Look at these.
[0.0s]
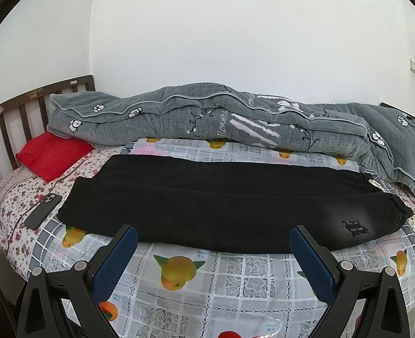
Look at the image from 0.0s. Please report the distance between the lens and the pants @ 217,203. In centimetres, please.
37.2
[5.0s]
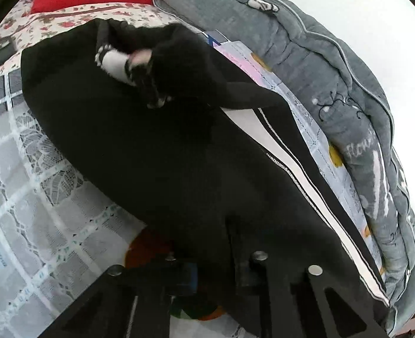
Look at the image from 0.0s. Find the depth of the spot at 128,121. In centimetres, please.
67.4
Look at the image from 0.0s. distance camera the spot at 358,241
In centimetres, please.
24.8
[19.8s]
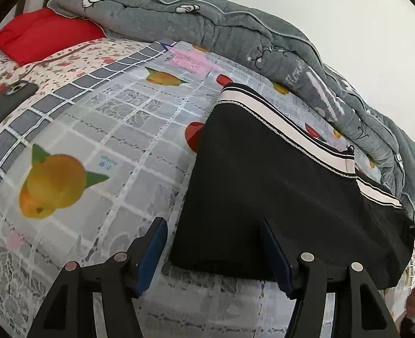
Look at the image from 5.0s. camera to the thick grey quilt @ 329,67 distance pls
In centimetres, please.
28.1
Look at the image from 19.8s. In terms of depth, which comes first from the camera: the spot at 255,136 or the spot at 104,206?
spot at 104,206
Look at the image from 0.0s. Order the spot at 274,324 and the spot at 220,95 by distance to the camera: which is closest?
spot at 274,324
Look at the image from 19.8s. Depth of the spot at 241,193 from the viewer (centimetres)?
13.9
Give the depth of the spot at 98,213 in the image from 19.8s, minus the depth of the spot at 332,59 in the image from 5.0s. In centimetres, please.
-16.5
